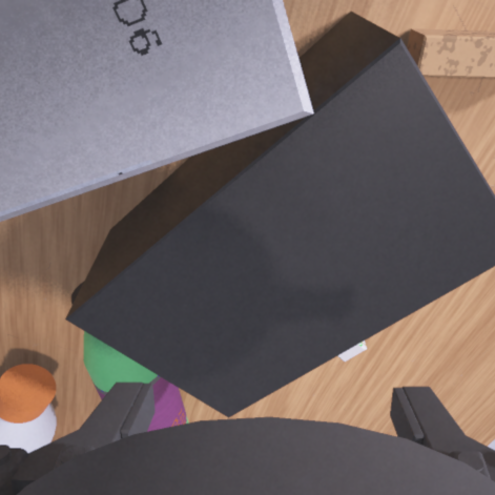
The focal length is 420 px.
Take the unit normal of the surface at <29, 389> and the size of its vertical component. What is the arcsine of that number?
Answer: 0°
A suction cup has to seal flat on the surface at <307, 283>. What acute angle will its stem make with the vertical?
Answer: 0°
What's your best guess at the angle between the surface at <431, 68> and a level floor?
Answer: 0°
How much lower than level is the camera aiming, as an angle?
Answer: 55°
